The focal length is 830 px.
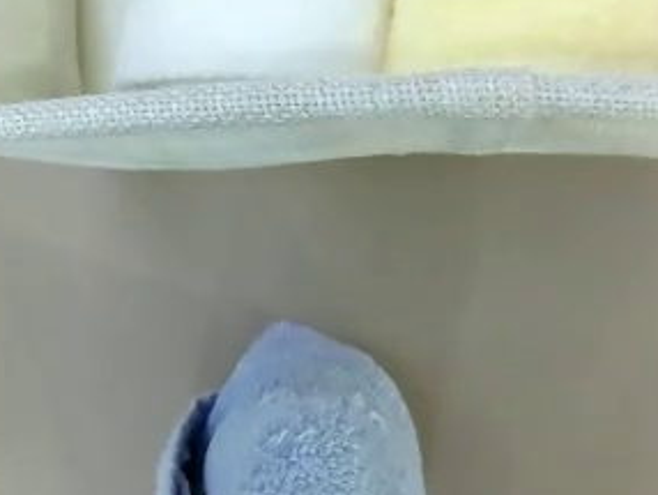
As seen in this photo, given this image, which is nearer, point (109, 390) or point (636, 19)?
point (636, 19)

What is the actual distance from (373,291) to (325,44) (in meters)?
0.102

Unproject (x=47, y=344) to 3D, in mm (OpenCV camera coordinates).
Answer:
(-106, 36, 303)

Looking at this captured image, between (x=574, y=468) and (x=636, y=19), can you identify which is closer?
(x=636, y=19)

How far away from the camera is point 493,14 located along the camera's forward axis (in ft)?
0.645

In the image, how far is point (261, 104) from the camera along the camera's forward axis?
136 millimetres

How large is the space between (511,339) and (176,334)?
0.118 m

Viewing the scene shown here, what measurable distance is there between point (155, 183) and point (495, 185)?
4.60 inches

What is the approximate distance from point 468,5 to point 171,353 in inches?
6.51

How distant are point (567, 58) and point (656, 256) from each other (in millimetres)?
101

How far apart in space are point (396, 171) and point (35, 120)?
15.4 centimetres

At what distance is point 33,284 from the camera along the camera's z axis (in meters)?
0.301

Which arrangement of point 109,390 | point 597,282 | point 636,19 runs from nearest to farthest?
point 636,19
point 597,282
point 109,390

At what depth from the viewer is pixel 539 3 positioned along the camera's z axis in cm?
19.4

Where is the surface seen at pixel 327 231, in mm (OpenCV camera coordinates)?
(0, -6, 283)

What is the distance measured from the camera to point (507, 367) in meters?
0.279

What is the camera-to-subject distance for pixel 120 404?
0.301 meters

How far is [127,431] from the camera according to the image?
30.2 cm

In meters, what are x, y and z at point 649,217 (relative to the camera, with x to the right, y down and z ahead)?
(0.107, -0.011, 0.266)

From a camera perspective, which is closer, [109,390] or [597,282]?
[597,282]

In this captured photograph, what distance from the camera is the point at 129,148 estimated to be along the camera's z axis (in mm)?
172

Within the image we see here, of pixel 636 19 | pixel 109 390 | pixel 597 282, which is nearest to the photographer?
pixel 636 19

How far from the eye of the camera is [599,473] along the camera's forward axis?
0.278 meters
